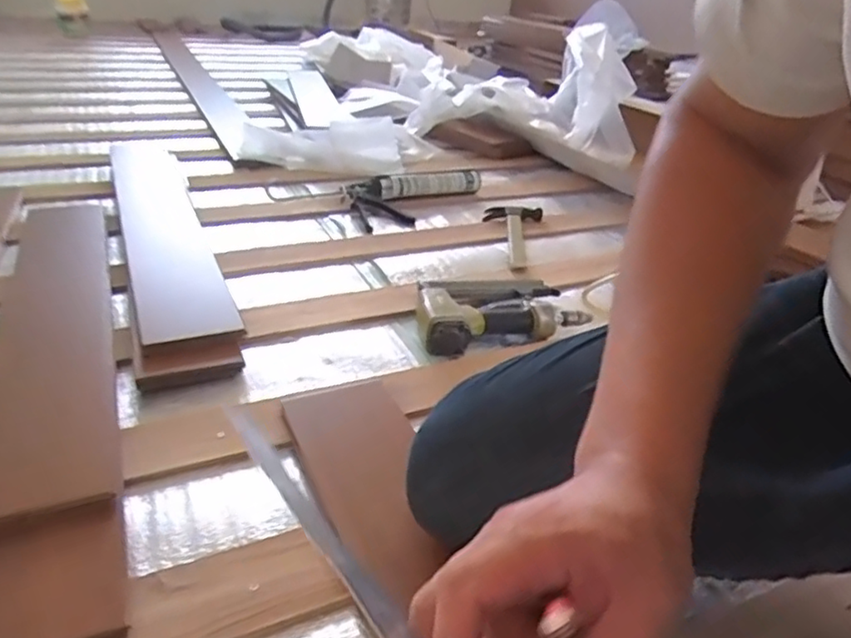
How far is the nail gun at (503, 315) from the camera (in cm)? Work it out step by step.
Edges: (417, 319), (592, 316)
True size ≈ 26.2 cm
Size in the image = √((592 - 417)² + (319 - 316)²) = 175 px
Focal length ≈ 630 px
Depth = focal length · true size / size in the image = 630 · 26.2 / 175 = 94.3 cm
